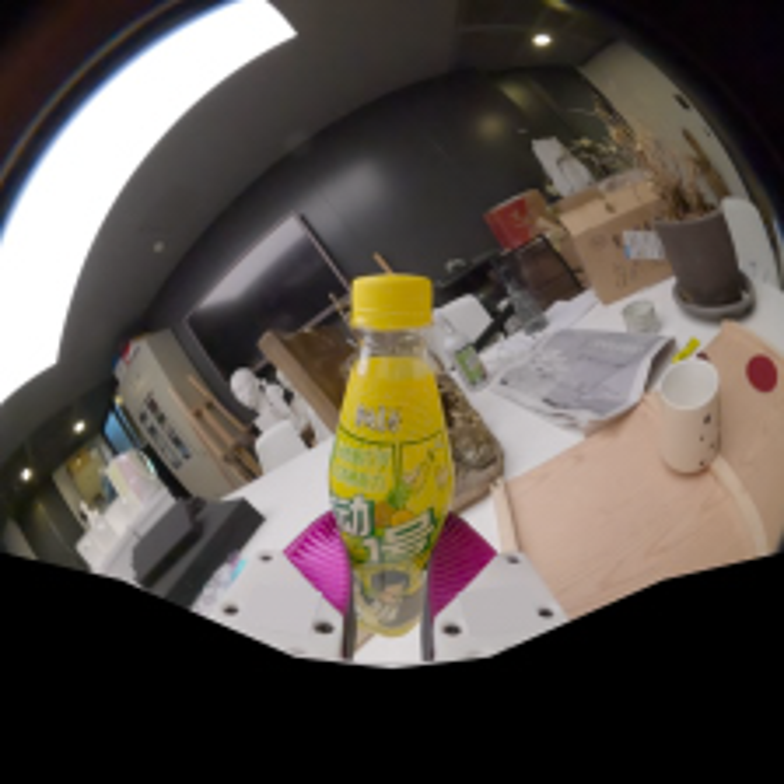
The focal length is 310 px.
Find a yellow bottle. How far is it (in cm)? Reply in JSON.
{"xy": [390, 467], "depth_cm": 9.7}
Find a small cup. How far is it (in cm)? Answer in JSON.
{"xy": [645, 313], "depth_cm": 42.3}
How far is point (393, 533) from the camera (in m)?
0.103
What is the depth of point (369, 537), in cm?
10.4
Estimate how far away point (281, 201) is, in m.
2.107
